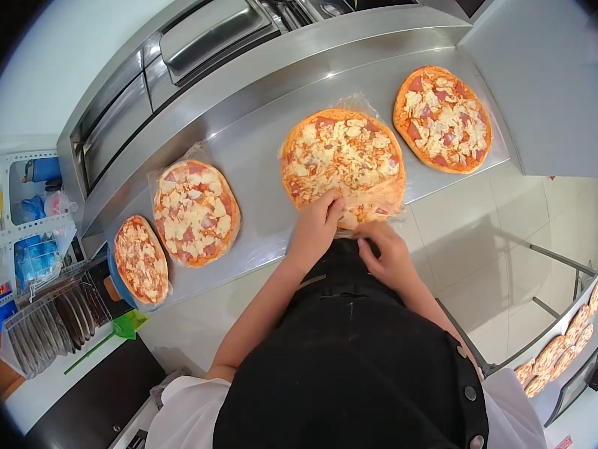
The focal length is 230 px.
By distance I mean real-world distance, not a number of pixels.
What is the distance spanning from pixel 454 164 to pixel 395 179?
0.139 meters

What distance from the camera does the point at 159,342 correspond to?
5.754 feet

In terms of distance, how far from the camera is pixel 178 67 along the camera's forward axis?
0.389 metres

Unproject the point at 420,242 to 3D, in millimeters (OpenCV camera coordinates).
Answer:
(714, 99, 1209)

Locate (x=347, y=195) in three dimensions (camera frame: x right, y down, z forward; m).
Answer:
(0.092, -0.055, 0.426)

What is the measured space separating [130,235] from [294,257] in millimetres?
542

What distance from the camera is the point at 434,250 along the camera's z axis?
1.204m

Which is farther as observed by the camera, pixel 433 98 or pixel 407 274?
pixel 433 98

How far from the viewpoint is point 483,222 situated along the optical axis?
3.678ft

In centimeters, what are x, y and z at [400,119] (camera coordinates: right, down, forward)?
(19.9, -21.5, 39.5)

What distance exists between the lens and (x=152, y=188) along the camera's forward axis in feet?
1.683

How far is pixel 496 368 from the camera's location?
52.8 cm

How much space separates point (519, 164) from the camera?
39.11 inches

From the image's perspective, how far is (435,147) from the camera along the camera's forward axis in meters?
0.392

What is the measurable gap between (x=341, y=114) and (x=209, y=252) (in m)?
0.405

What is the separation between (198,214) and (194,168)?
0.347 ft

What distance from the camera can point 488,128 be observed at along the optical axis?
363mm

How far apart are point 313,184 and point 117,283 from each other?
1.247m

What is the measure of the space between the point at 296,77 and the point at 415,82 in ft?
0.808
